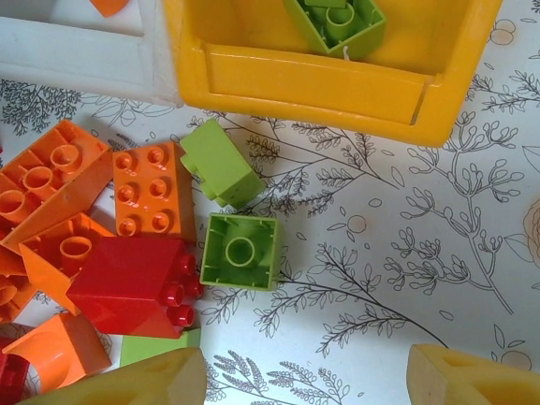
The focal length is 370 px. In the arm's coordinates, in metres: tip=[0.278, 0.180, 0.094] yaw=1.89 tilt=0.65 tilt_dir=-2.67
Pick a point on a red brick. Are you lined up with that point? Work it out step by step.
Red brick: at (131, 285)
Going straight down, the gripper lands at: (325, 334)
Offset right in the image: about -0.074 m
Offset up in the image: about 0.022 m
Image right, in the arm's axes = (cos(yaw), sin(yaw)) = (cos(1.89), sin(1.89)) = (-0.314, 0.949)
Image up, in the arm's axes = (-sin(yaw), cos(yaw)) = (-0.949, -0.314)
Move = offset right * image right + offset up * image up = -0.074 * (-0.314, 0.949) + 0.022 * (-0.949, -0.314) = (0.002, -0.077) m
Goal = tip + move = (0.278, 0.180) + (0.002, -0.077) = (0.280, 0.103) m
Length of the move = sqrt(0.002^2 + (-0.077)^2) = 0.077 m
Lined up (within 0.02 m)? 0.077 >= 0.02, so no
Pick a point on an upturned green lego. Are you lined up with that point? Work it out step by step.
Upturned green lego: at (241, 251)
Going straight down, the gripper lands at: (325, 334)
Offset right in the image: about -0.037 m
Offset up in the image: about 0.038 m
Image right, in the arm's axes = (cos(yaw), sin(yaw)) = (cos(1.89), sin(1.89)) = (-0.314, 0.949)
Image up, in the arm's axes = (-sin(yaw), cos(yaw)) = (-0.949, -0.314)
Move = offset right * image right + offset up * image up = -0.037 * (-0.314, 0.949) + 0.038 * (-0.949, -0.314) = (-0.024, -0.047) m
Goal = tip + move = (0.278, 0.180) + (-0.024, -0.047) = (0.254, 0.133) m
Length of the move = sqrt((-0.024)^2 + (-0.047)^2) = 0.053 m
Lined up (within 0.02 m)? 0.053 >= 0.02, so no
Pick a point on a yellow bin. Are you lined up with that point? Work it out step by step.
Yellow bin: at (309, 85)
Going straight down, the gripper lands at: (325, 334)
Offset right in the image: about -0.001 m
Offset up in the image: about 0.102 m
Image right, in the arm's axes = (cos(yaw), sin(yaw)) = (cos(1.89), sin(1.89)) = (-0.314, 0.949)
Image up, in the arm's axes = (-sin(yaw), cos(yaw)) = (-0.949, -0.314)
Move = offset right * image right + offset up * image up = -0.001 * (-0.314, 0.949) + 0.102 * (-0.949, -0.314) = (-0.096, -0.033) m
Goal = tip + move = (0.278, 0.180) + (-0.096, -0.033) = (0.182, 0.147) m
Length of the move = sqrt((-0.096)^2 + (-0.033)^2) = 0.102 m
Lined up (within 0.02 m)? 0.102 >= 0.02, so no
